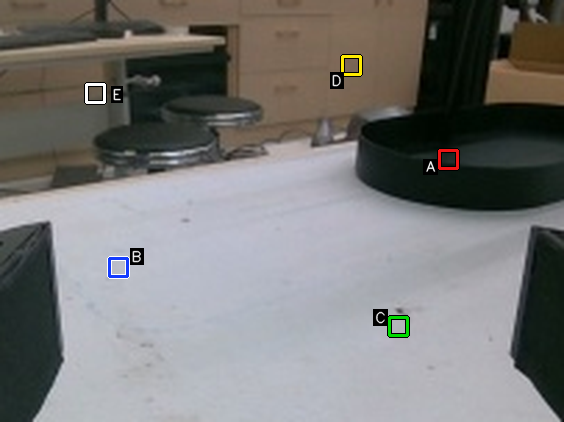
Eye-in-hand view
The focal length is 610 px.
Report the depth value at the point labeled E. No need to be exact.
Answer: 88 in.
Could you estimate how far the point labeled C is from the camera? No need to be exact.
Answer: 11 in.
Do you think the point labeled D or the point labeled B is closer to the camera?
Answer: The point labeled B.
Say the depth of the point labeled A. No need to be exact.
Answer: 21 in.
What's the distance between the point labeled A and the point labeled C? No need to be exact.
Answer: 12 in.
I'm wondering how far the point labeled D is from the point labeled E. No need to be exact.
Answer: 53 in.
